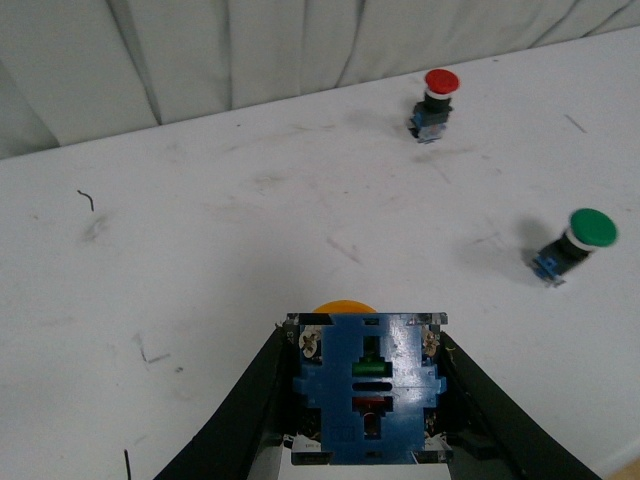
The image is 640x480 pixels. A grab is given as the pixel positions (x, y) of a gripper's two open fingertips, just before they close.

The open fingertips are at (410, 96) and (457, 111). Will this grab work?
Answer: Yes

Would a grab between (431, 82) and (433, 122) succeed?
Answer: Yes

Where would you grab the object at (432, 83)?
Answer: [[409, 94], [460, 109]]

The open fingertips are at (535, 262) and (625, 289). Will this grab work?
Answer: No

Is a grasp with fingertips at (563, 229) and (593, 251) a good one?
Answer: No

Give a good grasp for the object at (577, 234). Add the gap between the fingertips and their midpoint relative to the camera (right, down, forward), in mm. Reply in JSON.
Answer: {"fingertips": [[545, 223], [604, 268]], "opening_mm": 59, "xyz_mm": [223, 0, 348]}

